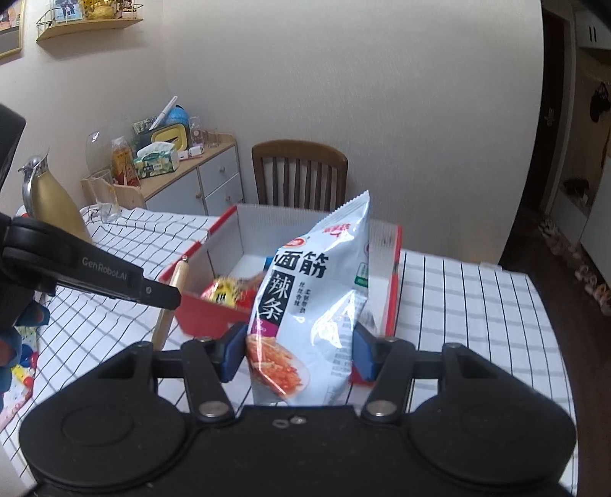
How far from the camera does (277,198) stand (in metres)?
1.286

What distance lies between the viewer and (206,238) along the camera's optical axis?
1.334ft

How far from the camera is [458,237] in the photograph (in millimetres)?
1137

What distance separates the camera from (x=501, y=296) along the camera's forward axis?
0.408m

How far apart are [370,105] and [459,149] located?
1.266 ft

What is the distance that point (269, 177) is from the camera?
48.72 inches

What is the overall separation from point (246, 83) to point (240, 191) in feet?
1.662

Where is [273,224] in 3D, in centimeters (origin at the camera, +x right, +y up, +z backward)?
(-4.3, 5.9, -47.2)

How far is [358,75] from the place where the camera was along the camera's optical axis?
34.45 inches

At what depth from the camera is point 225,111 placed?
110.3cm

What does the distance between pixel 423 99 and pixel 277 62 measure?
1.901 ft

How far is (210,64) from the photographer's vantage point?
0.974 meters

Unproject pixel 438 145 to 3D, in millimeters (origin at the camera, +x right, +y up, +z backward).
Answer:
(535, 439, -937)

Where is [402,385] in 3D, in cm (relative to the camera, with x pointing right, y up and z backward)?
(2.7, -3.3, -6.5)

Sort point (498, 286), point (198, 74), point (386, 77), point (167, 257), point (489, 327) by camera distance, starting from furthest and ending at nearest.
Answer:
point (198, 74) > point (386, 77) > point (167, 257) > point (498, 286) > point (489, 327)

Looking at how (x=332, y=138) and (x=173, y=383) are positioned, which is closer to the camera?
(x=173, y=383)

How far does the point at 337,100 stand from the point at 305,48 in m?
0.247

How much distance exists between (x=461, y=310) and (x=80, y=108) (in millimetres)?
1240

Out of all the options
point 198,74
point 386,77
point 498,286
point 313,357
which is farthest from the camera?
point 198,74

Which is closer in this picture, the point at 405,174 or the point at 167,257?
the point at 167,257

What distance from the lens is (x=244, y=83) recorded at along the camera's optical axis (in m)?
1.006

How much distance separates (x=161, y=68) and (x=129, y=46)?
0.229 metres

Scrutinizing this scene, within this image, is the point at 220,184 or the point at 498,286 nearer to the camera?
the point at 498,286
